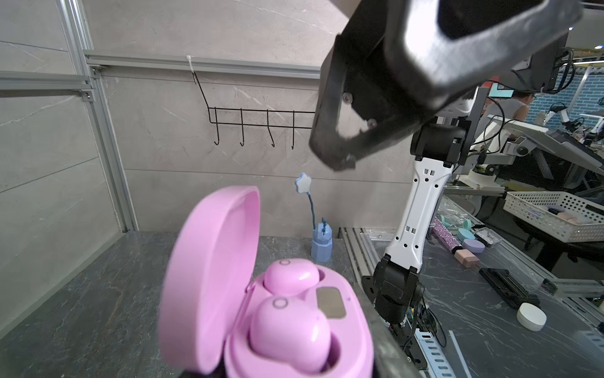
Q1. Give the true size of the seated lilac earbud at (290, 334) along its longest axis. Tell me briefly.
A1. 0.020 m.

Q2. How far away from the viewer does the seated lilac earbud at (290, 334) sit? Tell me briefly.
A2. Depth: 0.049 m.

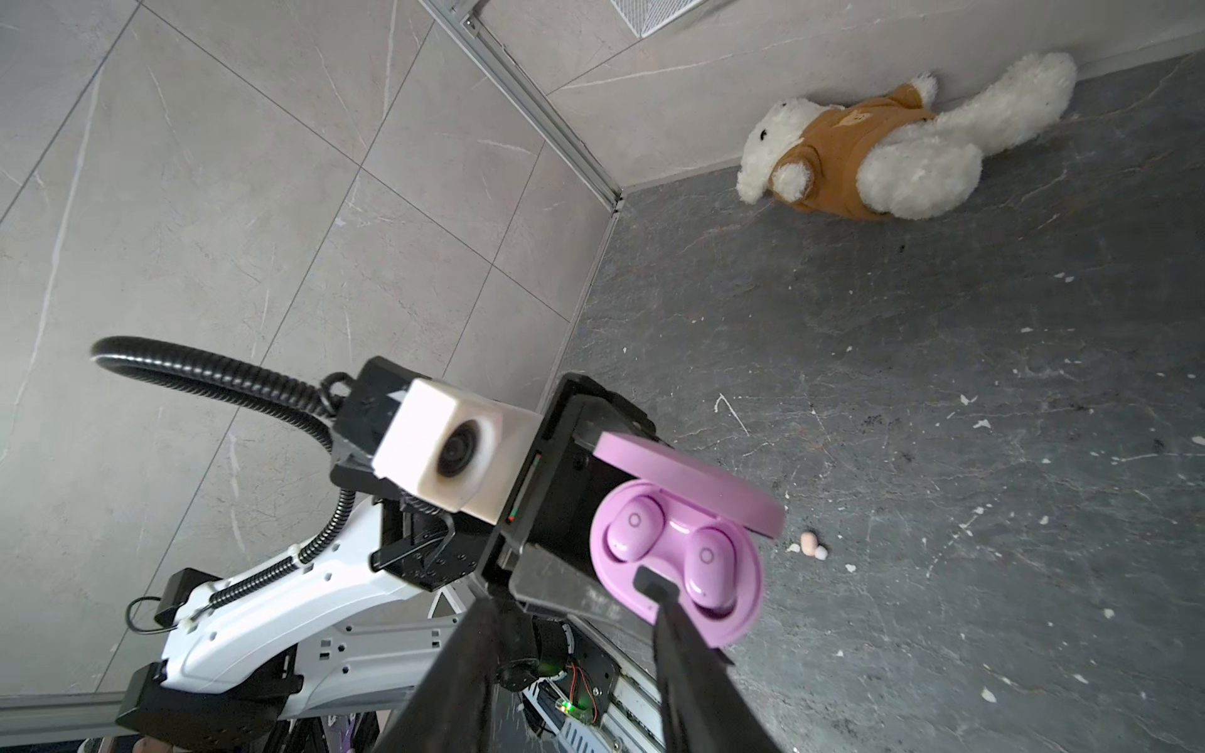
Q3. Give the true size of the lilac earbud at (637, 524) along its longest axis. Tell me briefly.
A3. 0.022 m.

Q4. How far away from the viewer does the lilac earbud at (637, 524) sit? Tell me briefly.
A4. Depth: 0.142 m.

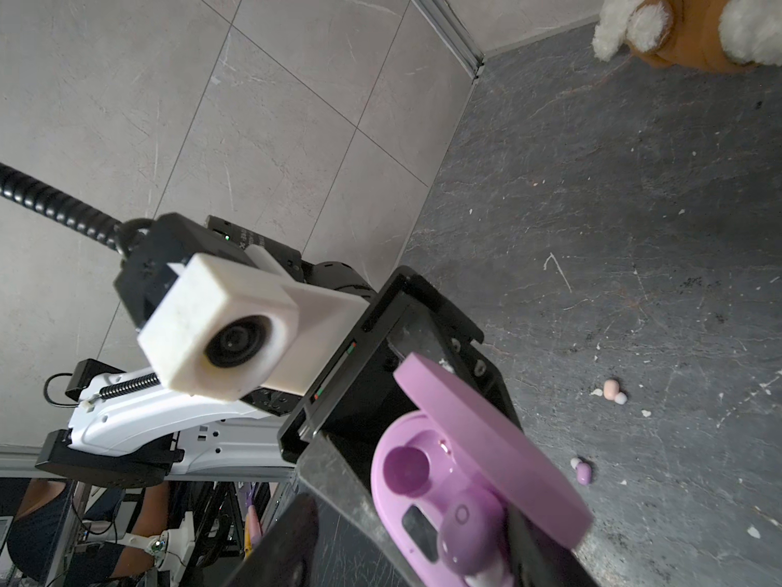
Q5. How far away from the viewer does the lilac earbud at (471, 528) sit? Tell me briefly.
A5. Depth: 0.095 m.

